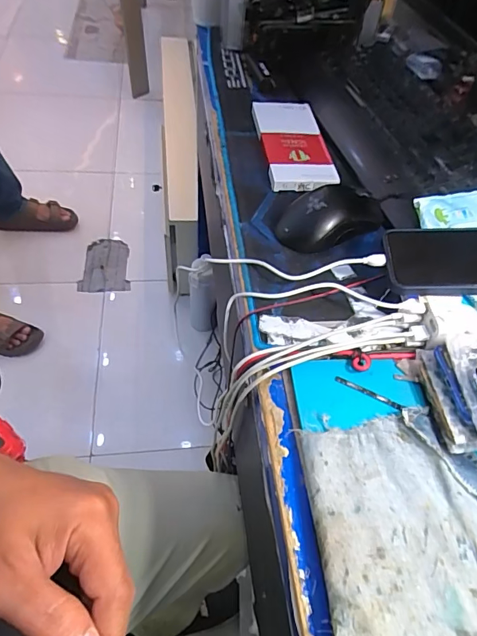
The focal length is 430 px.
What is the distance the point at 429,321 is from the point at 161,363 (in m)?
1.120

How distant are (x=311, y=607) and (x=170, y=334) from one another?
122.2 cm

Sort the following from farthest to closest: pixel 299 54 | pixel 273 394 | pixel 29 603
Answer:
pixel 299 54
pixel 273 394
pixel 29 603

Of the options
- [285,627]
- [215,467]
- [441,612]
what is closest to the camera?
[441,612]

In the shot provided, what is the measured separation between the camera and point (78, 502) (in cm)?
21.9

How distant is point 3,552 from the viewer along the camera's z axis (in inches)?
7.87

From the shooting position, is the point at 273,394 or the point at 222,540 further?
the point at 222,540

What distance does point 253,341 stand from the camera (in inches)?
15.61

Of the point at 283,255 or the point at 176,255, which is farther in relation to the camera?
the point at 176,255

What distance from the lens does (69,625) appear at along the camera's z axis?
188mm

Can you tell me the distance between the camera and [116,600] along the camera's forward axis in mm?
200

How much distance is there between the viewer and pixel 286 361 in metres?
0.369

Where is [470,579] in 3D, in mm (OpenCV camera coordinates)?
(155, 175, 272)

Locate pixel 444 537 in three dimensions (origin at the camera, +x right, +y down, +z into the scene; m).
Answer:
(0.144, 0.154, 0.287)

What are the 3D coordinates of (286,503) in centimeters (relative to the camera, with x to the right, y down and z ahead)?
(3.5, 13.7, 30.6)

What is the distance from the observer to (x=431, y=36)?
2.806 feet

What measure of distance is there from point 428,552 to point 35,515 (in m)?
0.248

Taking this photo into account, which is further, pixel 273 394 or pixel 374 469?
pixel 273 394

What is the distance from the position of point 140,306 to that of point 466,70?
3.668 feet

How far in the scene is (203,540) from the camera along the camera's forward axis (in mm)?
501

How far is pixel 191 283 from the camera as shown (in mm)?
1278

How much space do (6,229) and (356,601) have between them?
1804 millimetres

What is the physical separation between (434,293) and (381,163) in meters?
0.226
